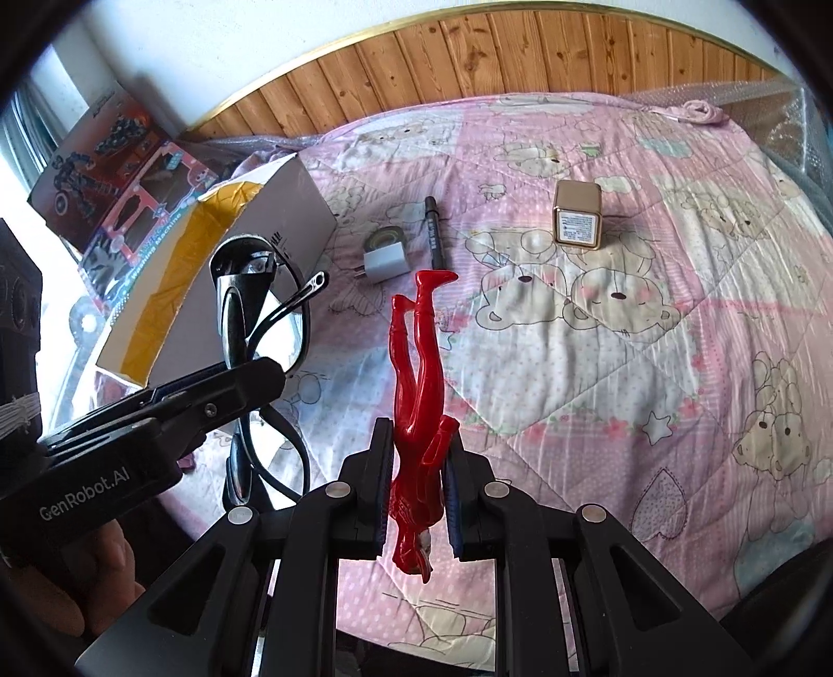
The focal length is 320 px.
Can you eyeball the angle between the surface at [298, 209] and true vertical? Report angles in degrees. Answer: 1°
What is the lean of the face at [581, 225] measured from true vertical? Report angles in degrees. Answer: 0°
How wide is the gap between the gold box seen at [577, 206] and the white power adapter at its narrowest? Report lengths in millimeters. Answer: 144 mm
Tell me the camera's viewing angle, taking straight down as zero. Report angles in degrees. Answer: 36°
